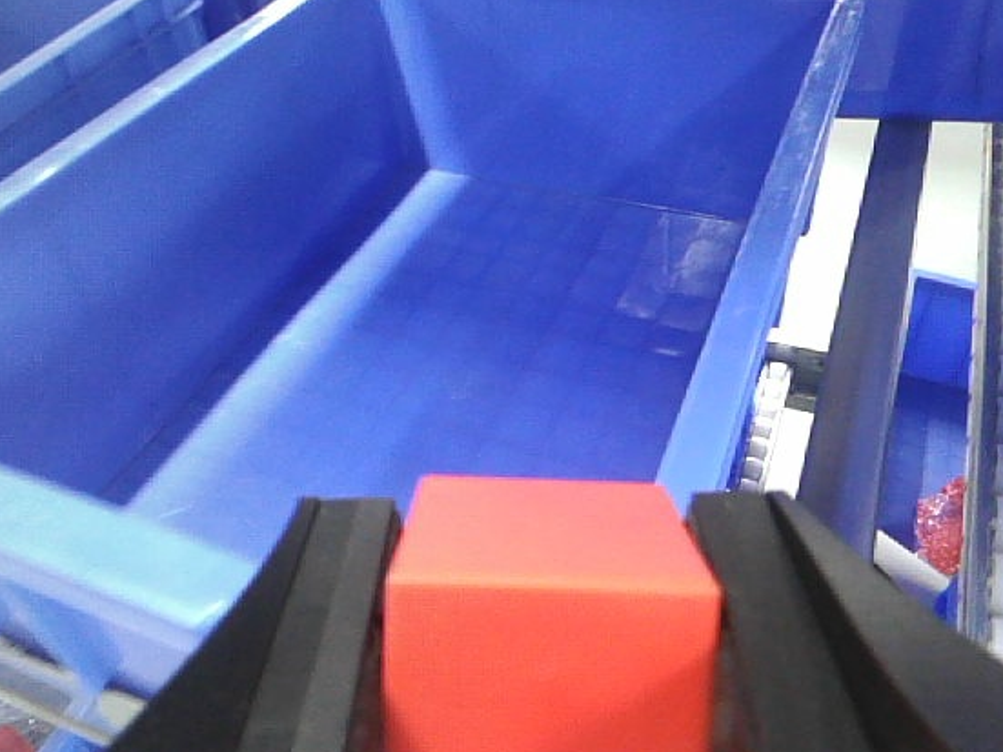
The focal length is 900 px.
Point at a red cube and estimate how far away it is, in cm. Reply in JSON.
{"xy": [548, 641], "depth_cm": 9.1}
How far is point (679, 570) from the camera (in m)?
0.095
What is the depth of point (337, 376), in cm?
54.9
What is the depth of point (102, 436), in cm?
48.4
